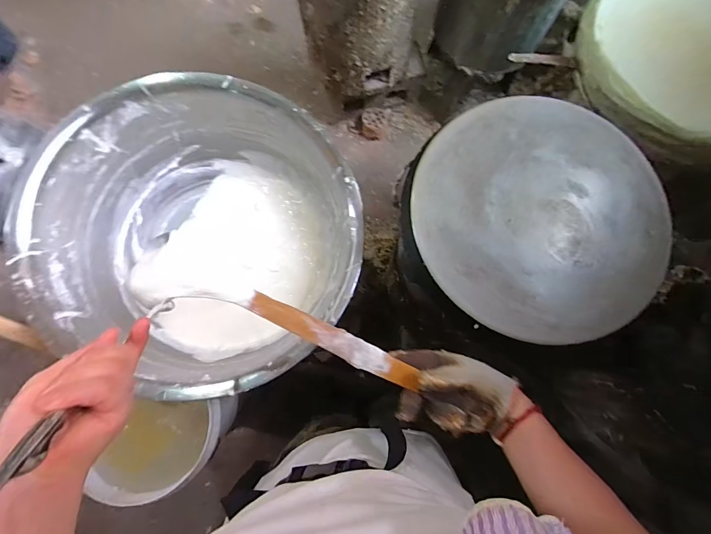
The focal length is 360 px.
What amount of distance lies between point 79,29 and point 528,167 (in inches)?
80.75

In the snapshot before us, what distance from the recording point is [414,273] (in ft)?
1.792

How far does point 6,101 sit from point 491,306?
6.565ft

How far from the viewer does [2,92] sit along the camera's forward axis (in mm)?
1447

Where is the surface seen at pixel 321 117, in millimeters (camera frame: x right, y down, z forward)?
(-146, -639, 1543)

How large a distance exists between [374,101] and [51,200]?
1167 mm

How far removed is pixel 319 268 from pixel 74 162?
47.9cm

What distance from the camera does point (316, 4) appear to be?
999 millimetres

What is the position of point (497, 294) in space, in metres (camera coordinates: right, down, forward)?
(0.202, 0.039, 0.513)

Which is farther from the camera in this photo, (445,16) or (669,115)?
(445,16)

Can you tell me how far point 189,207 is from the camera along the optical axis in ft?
2.605

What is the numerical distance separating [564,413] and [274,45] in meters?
1.838

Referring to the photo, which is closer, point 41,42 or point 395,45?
point 395,45

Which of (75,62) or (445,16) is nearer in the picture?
(445,16)

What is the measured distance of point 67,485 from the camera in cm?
26.0

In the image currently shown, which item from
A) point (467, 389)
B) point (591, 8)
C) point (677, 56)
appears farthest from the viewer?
point (591, 8)

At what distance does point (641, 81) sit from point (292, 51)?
1434 millimetres

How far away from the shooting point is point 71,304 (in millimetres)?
607

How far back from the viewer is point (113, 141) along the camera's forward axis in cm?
66.9

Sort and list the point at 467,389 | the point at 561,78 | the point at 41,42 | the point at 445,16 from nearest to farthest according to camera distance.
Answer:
the point at 467,389 < the point at 561,78 < the point at 445,16 < the point at 41,42

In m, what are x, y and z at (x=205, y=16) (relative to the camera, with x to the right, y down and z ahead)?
(-0.671, -1.115, 1.611)

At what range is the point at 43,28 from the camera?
158.7cm

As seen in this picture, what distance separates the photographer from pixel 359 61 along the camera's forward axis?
1.131m
